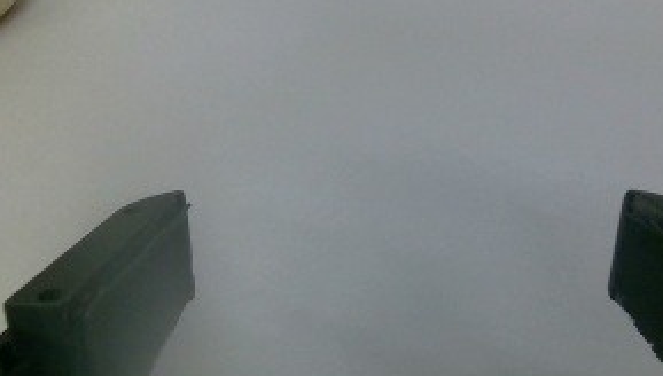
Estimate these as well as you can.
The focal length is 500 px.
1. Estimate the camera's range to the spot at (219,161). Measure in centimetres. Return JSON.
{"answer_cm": 17.9}
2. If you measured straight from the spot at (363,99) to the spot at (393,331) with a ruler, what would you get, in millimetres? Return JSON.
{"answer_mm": 96}
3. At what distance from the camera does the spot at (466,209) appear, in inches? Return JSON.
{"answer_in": 6.1}
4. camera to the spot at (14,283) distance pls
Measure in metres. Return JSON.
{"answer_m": 0.154}
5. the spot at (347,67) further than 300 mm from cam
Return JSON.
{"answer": false}
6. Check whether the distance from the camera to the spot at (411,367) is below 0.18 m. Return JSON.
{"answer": true}
